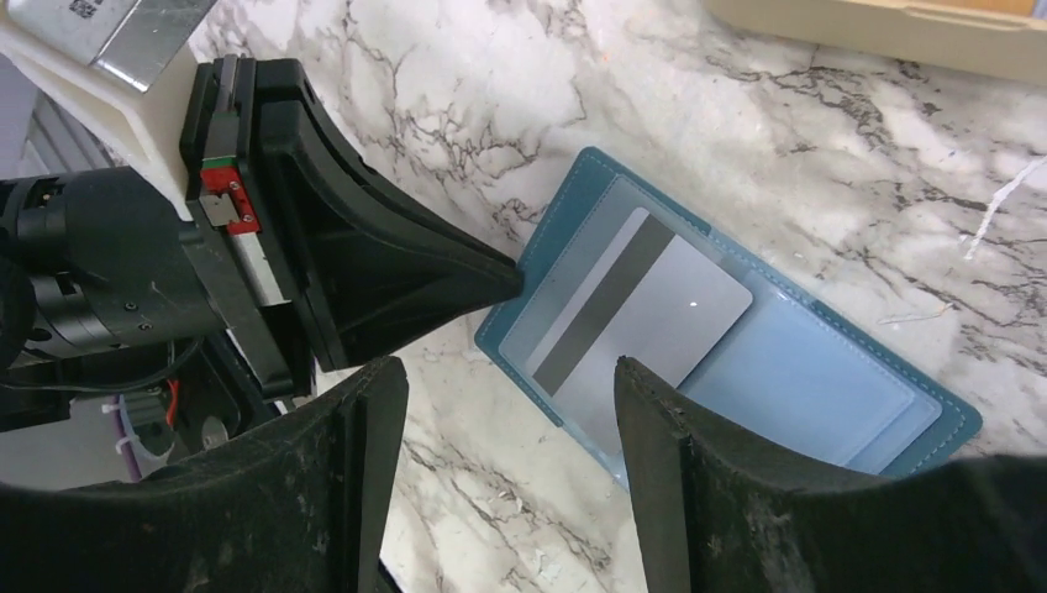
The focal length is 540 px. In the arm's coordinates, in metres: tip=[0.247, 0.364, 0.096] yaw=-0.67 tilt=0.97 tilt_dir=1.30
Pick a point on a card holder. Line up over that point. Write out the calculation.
Card holder: pixel (787, 370)
Spot straight below the gripper: (612, 343)
Gap right in the image ≈ 0.065 m
Gap up in the image ≈ -0.007 m
Image right, in the arm's axes = (cos(yaw), sin(yaw)) = (cos(-0.67), sin(-0.67)) = (0.784, -0.621)
Image up, in the arm's axes = (-sin(yaw), cos(yaw)) = (0.621, 0.784)
Move = gap right × image right + gap up × image up = 0.065 × (0.784, -0.621) + (-0.007) × (0.621, 0.784) = (0.047, -0.046) m
Goal = tip + move = (0.247, 0.364) + (0.047, -0.046) = (0.294, 0.318) m
Length of the move = √(0.047² + (-0.046)²) = 0.066 m
Lined up to begin with (within 0.02 m)? 0.066 ≥ 0.02, so no
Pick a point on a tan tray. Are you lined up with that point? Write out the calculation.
Tan tray: pixel (983, 42)
Spot straight below the gripper: (612, 343)
Gap right in the image ≈ 0.112 m
Gap up in the image ≈ 0.082 m
Image right, in the arm's axes = (cos(yaw), sin(yaw)) = (cos(-0.67), sin(-0.67)) = (0.784, -0.621)
Image up, in the arm's axes = (-sin(yaw), cos(yaw)) = (0.621, 0.784)
Move = gap right × image right + gap up × image up = 0.112 × (0.784, -0.621) + 0.082 × (0.621, 0.784) = (0.139, -0.005) m
Goal = tip + move = (0.247, 0.364) + (0.139, -0.005) = (0.386, 0.359) m
Length of the move = √(0.139² + (-0.005)²) = 0.139 m
Lined up (within 0.02 m)? 0.139 ≥ 0.02, so no
